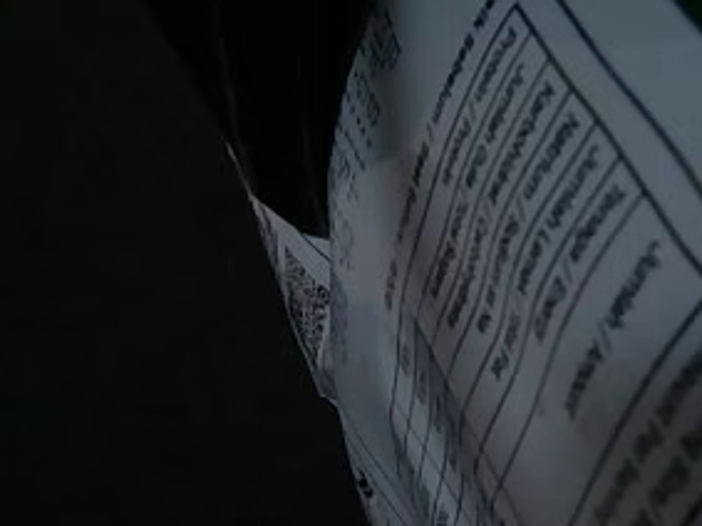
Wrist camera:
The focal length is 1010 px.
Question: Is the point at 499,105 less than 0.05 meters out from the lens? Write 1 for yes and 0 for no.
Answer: 0

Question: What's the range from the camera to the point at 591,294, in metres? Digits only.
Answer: 0.065

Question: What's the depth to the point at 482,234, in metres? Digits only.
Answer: 0.071

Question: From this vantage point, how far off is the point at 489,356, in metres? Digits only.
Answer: 0.073

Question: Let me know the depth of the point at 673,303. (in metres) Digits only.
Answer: 0.066

